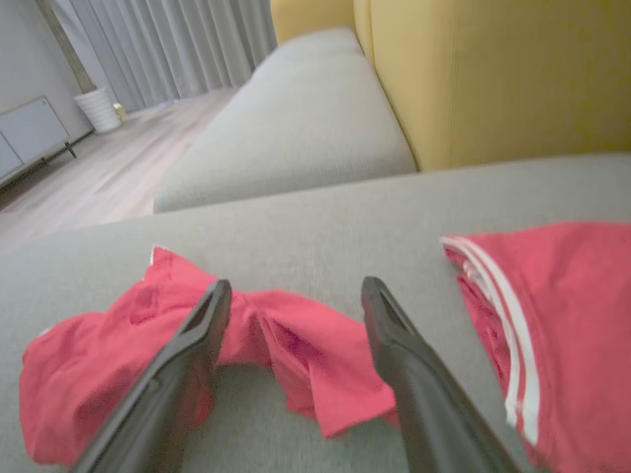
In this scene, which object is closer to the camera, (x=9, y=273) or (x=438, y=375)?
(x=438, y=375)

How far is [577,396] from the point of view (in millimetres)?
171

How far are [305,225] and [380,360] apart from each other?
30.1 cm

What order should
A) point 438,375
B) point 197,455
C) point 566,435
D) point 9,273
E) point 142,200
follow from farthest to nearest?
point 142,200 > point 9,273 > point 197,455 > point 566,435 > point 438,375

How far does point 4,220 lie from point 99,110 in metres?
1.708

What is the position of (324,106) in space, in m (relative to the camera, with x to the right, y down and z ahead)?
(0.020, -0.319, 0.825)

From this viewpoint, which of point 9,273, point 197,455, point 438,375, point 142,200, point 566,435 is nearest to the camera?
point 438,375

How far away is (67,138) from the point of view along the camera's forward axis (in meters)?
2.496

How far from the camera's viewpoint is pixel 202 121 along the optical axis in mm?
2628

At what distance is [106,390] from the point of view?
6.33 inches

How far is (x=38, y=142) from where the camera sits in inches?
88.50

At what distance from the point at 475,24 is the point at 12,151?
9.163 ft

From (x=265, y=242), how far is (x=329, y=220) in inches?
3.13

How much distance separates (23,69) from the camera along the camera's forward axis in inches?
100.84

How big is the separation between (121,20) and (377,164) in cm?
402.3

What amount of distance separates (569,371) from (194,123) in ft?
9.379

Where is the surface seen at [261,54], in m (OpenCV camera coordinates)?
(-0.573, -1.900, 3.482)

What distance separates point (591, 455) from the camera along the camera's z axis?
0.150 metres

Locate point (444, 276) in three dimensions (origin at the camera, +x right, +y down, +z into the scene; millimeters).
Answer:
(108, 34, 278)

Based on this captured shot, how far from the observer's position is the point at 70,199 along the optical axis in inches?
70.95

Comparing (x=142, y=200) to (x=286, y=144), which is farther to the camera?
(x=142, y=200)

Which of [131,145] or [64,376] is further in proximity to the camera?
[131,145]

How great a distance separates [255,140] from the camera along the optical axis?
28.69 inches
